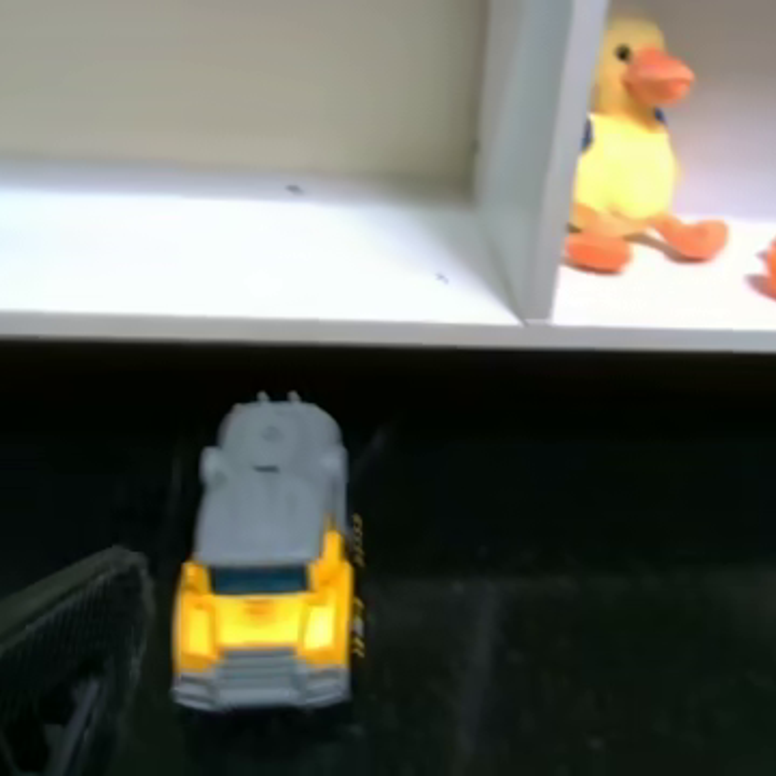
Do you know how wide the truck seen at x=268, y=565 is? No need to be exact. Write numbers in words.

Fifty-four millimetres

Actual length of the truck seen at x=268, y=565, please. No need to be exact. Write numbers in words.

One hundred eight millimetres

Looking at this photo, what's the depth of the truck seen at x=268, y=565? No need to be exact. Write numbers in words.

Two hundred twenty-five millimetres

